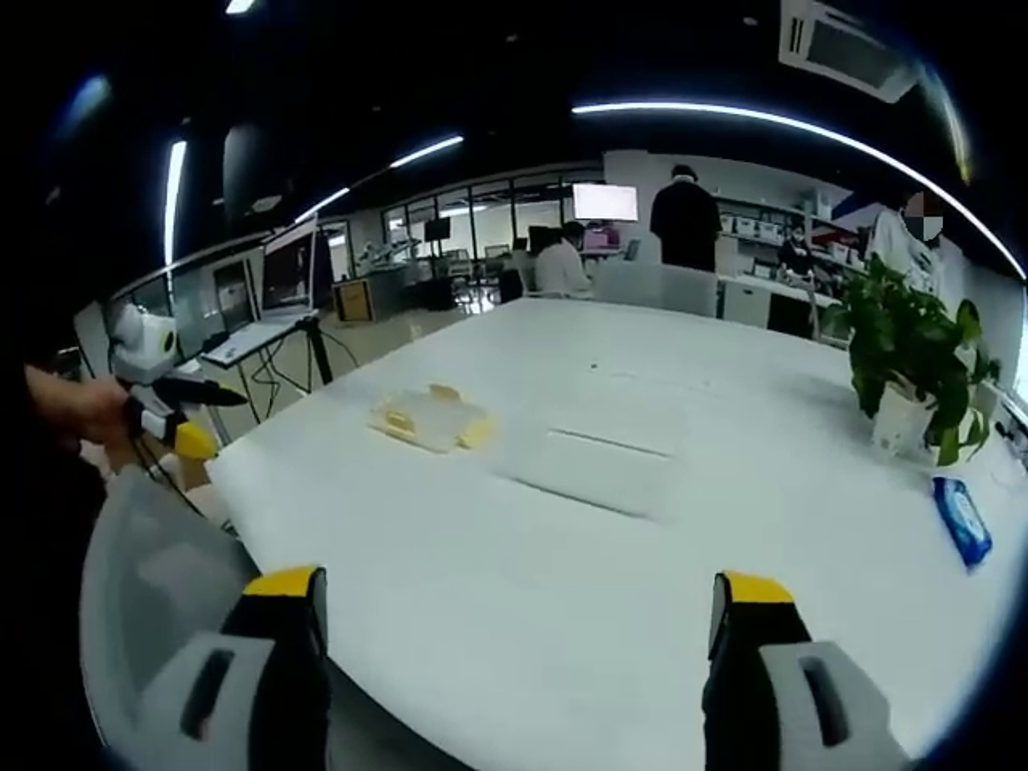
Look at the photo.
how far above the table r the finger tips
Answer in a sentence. The drop is 0.129 m.
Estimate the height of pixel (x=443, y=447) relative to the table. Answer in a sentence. Its height is 0.000 m.
